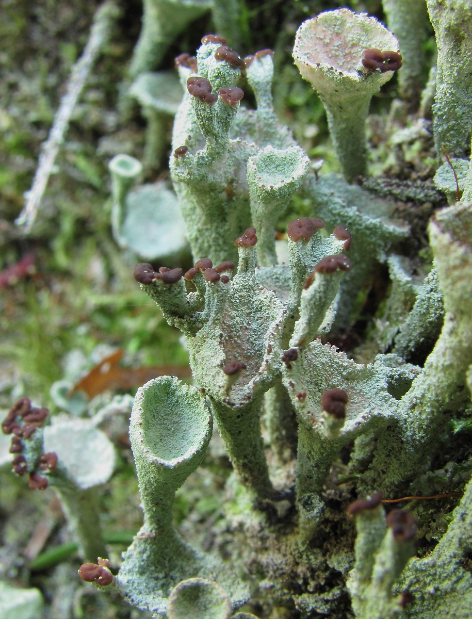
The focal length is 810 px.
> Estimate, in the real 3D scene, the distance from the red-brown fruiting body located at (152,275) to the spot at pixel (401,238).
About 2.5cm.
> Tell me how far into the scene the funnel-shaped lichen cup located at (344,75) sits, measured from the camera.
Maybe 5.9cm.
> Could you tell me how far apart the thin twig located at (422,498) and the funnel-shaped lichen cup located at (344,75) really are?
It's about 3.2cm.
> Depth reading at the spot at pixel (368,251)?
Roughly 6.9cm.
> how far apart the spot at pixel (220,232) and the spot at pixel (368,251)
I'd say 1.3cm.
